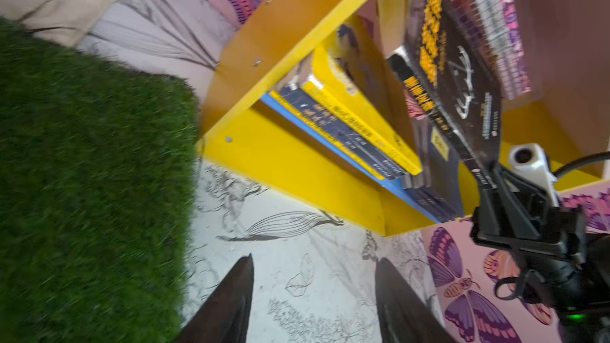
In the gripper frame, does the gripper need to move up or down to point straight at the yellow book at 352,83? up
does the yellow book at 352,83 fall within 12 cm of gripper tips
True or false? False
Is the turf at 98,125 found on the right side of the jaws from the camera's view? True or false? False
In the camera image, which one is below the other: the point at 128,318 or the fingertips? The point at 128,318
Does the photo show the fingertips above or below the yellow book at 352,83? Below
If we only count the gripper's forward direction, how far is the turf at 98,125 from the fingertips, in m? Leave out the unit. 0.129
